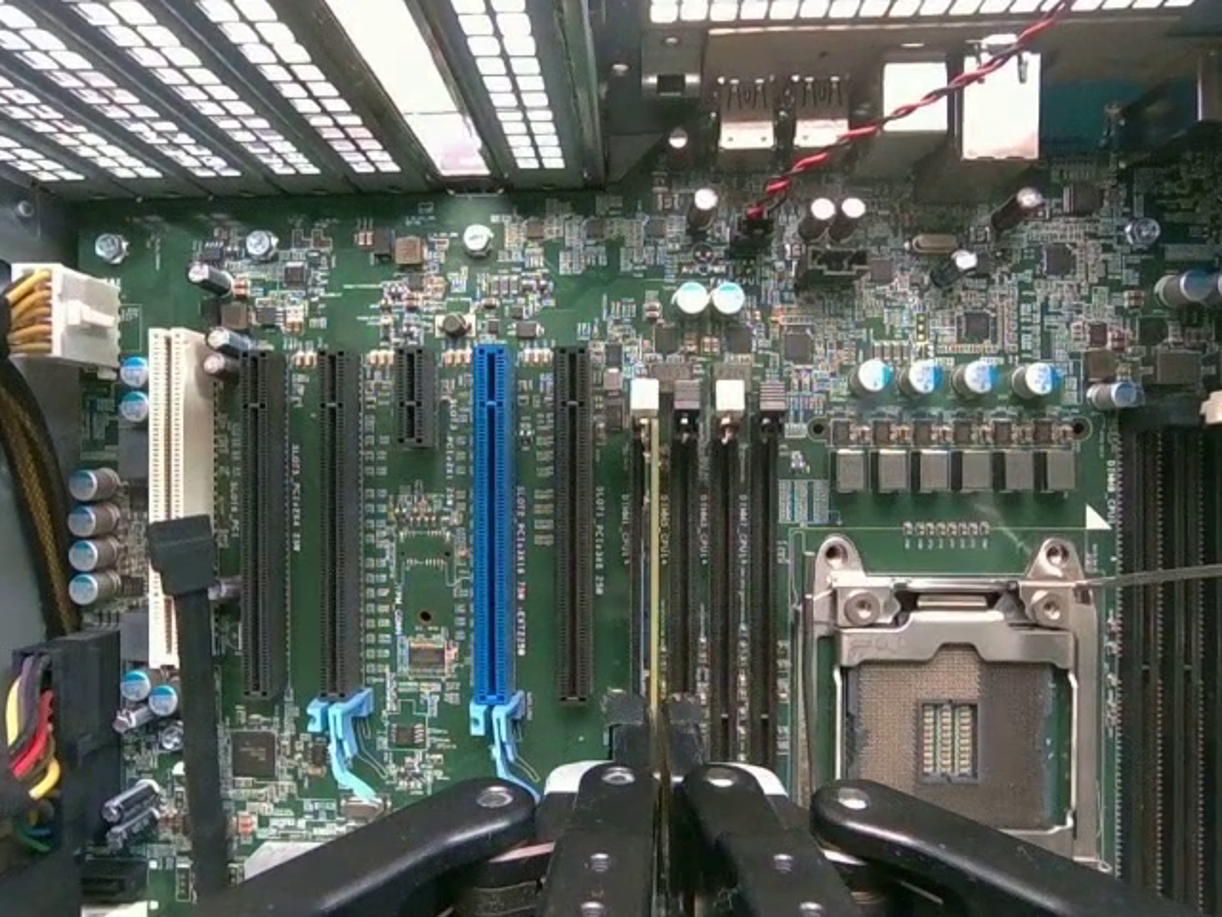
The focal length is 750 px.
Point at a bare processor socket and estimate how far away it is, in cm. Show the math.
Pixel: (948, 711)
Edges: (801, 696), (1099, 699)
Size in the image = √((1099 - 801)² + (699 - 696)²) = 298 px
Physical size ≈ 7.6 cm
Distance from the camera = focal length × physical size / size in the image = 750 × 7.6 / 298 = 19.1 cm
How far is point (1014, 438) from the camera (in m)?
0.19
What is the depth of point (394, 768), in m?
0.20
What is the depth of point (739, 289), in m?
0.19
